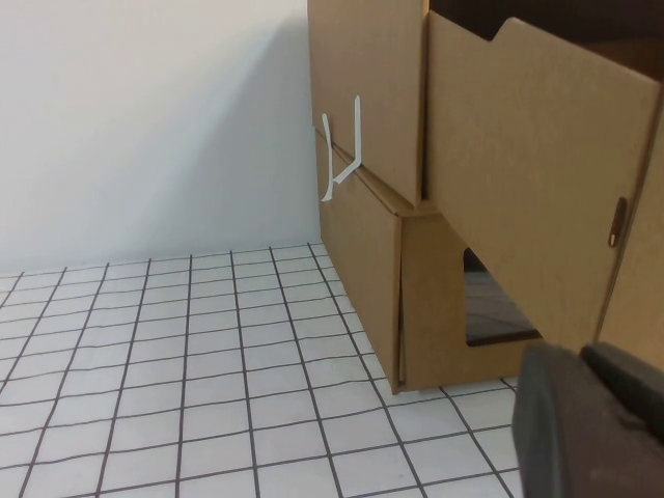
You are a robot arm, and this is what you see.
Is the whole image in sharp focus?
No, the dark object at the bottom right is blurry while most of the scene is fairly clear.
Where along the depth axis is the spot at pixel (479, 359), counting from the camera, in cm?
47.7 cm.
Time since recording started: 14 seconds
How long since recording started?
14 seconds
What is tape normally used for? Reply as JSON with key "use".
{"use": "sticking or holding things together"}
How far from the camera would you say the pale wall located at (157, 125) is, in cm?
66.6 cm.
Tell me how much more distant the spot at pixel (108, 202) is than the spot at pixel (477, 482). Report lengths in cm.
31.5 cm.
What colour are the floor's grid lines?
Black
